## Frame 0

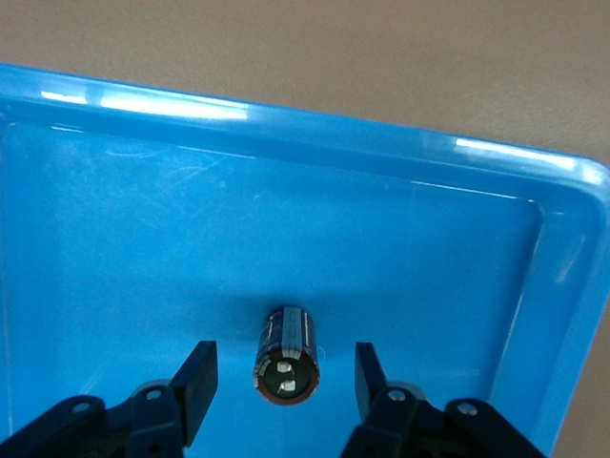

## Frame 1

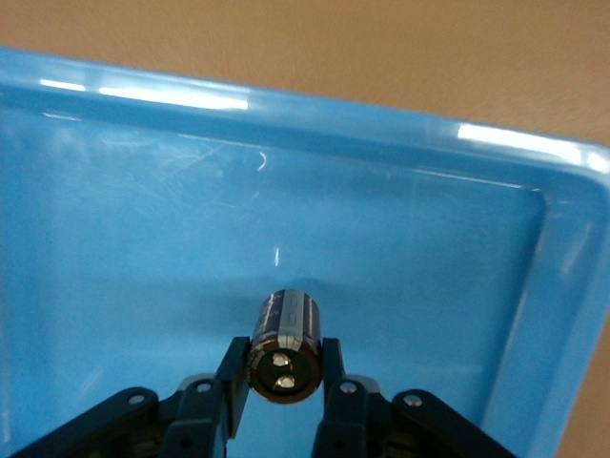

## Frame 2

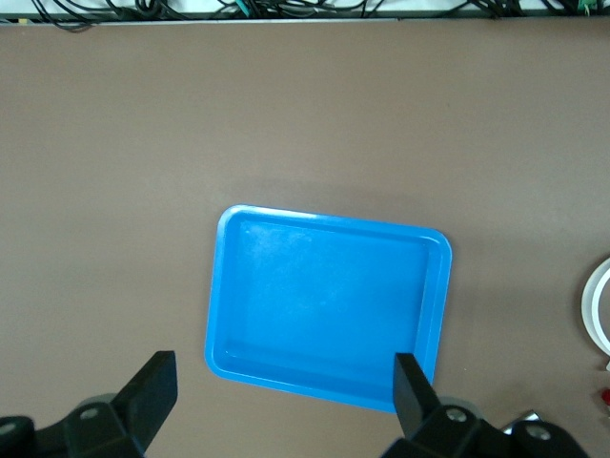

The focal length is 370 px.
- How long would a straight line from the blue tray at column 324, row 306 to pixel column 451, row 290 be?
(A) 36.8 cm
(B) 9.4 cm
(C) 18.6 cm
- (C)
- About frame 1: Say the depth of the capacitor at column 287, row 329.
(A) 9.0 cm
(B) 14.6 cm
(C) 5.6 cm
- (B)
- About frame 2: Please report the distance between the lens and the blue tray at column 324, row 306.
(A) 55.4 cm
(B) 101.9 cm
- (A)
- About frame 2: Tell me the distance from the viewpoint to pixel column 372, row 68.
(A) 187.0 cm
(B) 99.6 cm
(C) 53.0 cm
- (C)
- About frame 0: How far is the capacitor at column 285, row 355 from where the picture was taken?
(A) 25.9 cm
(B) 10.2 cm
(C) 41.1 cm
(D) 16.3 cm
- (D)
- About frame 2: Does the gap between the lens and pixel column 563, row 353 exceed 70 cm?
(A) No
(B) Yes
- (A)
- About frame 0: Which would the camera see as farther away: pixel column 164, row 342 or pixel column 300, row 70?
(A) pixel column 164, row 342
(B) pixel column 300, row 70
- (A)
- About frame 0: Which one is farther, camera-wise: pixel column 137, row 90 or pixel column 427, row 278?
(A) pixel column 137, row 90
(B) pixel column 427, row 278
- (B)
